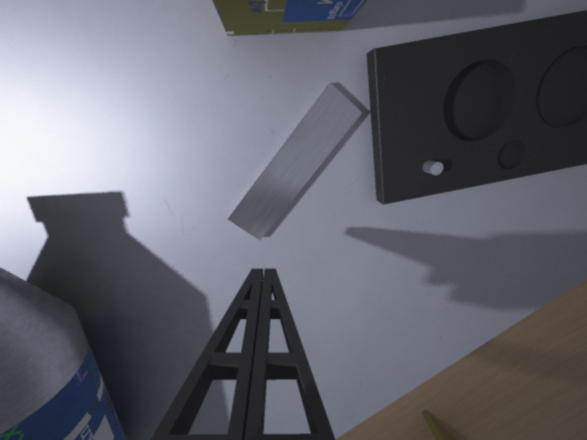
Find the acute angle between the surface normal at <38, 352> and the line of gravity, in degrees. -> 77
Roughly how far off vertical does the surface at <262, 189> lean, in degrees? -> 90
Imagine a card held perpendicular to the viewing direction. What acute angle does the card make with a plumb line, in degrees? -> 69
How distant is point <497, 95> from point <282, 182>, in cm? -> 12
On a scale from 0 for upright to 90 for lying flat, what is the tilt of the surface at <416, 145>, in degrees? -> 90
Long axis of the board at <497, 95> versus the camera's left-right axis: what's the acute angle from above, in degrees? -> 10
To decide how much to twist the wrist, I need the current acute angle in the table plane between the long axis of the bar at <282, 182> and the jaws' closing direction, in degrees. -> 52
